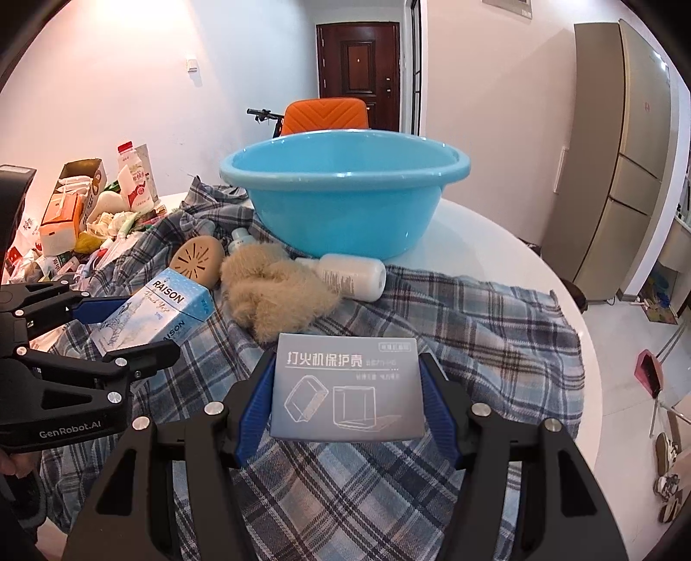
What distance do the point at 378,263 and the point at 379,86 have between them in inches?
160.64

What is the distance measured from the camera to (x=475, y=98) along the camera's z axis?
3.430 ft

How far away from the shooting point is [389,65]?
2.761 metres

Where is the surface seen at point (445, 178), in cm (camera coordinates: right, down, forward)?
(8.6, -9.5, 20.3)

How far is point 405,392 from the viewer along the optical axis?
0.337ft

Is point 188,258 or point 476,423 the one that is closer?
point 476,423

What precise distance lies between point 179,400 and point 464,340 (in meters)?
0.241

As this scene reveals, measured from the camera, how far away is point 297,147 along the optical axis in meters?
0.390

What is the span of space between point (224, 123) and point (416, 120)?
2032 mm

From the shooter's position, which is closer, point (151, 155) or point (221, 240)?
point (221, 240)

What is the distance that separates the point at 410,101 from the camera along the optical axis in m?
2.561

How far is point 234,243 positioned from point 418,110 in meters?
2.776

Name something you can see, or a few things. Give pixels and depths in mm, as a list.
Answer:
- orange chair [324, 115]: 909 mm
- grey lighter-case box [348, 389]: 102 mm
- white round table [497, 242]: 344 mm

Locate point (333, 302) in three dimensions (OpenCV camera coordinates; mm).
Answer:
(-9, 12, 226)

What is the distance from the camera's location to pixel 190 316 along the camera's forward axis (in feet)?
0.503

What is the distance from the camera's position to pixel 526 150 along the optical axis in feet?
3.802

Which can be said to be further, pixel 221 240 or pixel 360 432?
pixel 221 240

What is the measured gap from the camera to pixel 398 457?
0.142 m
